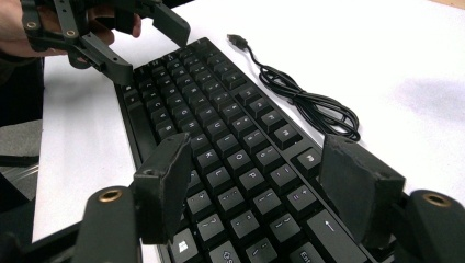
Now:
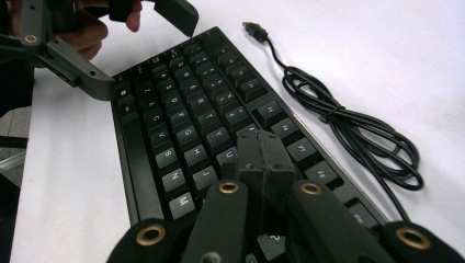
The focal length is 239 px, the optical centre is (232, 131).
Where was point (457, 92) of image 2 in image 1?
[388, 79]
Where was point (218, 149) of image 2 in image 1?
[209, 122]
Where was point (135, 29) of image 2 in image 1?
[137, 35]
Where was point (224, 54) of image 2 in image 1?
[212, 56]
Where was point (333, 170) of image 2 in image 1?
[295, 129]
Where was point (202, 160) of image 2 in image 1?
[196, 130]
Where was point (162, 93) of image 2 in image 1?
[162, 86]
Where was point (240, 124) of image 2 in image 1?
[226, 104]
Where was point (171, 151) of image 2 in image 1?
[171, 126]
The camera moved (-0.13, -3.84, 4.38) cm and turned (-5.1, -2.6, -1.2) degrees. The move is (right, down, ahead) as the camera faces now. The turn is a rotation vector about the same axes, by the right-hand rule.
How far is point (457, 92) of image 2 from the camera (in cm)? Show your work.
In image 1: (388, 79)
Lens distortion: small
Corrected for the turn = (388, 79) rotated by (5.1, 2.6, 1.2) degrees = (409, 58)
Disparity in x = 409 - 457 = -48 px
Pixels from centre = 409 - 232 = 177 px
Depth = (focal length · move right - pixels from centre · move ahead) / disparity = (239 · (-0.13) - 177 · 4.38) / (-48) = (-31.07 - 775.26) / (-48) = -806.33 / (-48) = 16.8 cm
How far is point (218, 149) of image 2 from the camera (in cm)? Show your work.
In image 1: (209, 122)
Lens distortion: small
Corrected for the turn = (209, 122) rotated by (5.1, 2.6, 1.2) degrees = (220, 100)
Disparity in y = 100 - 149 = -49 px
Pixels from centre = 100 - 131 = -31 px
Depth = (focal length · move down - pixels from centre · move ahead) / disparity = (239 · (-3.84) - (-31) · 4.38) / (-49) = (-917.76 - (-135.78)) / (-49) = -781.98 / (-49) = 16.0 cm
